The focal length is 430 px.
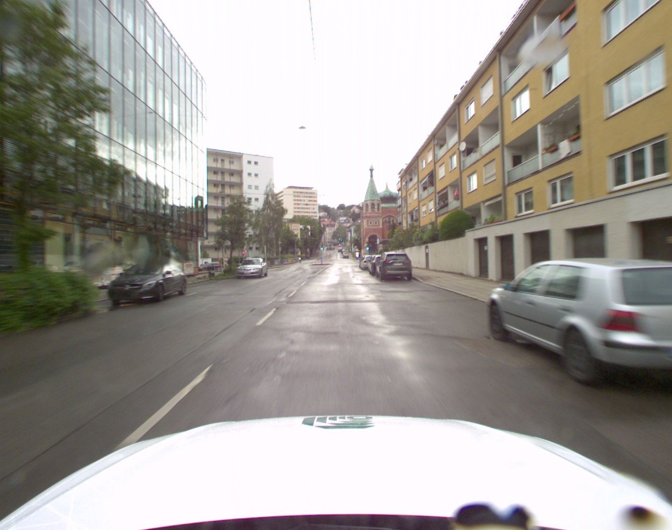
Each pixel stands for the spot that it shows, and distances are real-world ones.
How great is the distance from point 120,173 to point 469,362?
11.0m

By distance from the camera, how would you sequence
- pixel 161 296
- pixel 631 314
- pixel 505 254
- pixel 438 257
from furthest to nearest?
pixel 438 257 → pixel 505 254 → pixel 161 296 → pixel 631 314

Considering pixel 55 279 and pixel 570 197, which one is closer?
pixel 55 279

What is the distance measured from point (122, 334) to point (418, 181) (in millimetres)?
48846

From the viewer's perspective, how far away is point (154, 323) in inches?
414

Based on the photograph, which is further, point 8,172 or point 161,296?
point 161,296

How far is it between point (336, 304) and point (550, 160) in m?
14.8

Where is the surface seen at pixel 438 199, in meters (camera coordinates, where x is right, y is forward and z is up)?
(10.74, 45.14, 6.78)

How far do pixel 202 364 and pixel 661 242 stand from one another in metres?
10.7

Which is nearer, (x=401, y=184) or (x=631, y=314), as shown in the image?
(x=631, y=314)

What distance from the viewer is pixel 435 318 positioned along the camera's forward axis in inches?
408

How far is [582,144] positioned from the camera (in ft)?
59.4

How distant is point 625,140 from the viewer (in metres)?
15.5

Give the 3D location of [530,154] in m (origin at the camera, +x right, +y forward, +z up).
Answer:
(11.98, 26.47, 6.72)

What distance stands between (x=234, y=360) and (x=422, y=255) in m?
32.3

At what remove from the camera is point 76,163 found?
11.1 metres

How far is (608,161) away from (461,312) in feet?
33.7

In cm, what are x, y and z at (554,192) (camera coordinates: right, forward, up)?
(1123, 2217, 371)

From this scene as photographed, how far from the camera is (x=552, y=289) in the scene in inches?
234

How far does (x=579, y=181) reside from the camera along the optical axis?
18854 millimetres

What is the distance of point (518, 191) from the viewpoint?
25118 mm

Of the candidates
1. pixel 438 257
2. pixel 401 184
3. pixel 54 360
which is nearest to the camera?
pixel 54 360

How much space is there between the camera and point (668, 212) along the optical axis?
31.9ft
